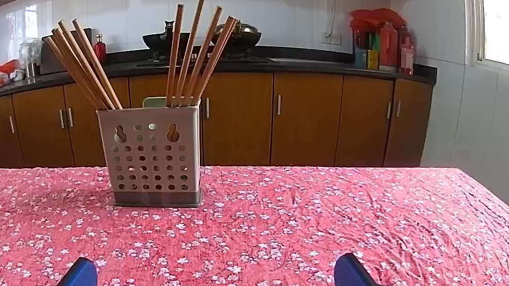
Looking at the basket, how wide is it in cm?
roughly 13.0 centimeters

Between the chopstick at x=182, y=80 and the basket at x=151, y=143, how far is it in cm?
roughly 9.3 centimeters

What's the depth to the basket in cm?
roughly 36.3 centimeters

